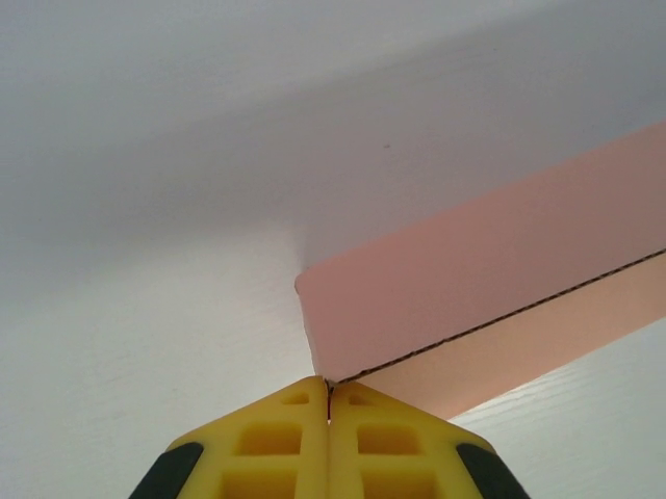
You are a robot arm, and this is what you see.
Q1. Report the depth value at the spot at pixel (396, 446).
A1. 72 millimeters

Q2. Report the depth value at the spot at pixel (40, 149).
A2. 187 millimeters

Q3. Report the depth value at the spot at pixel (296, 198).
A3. 201 millimeters

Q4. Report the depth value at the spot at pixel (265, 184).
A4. 199 millimeters

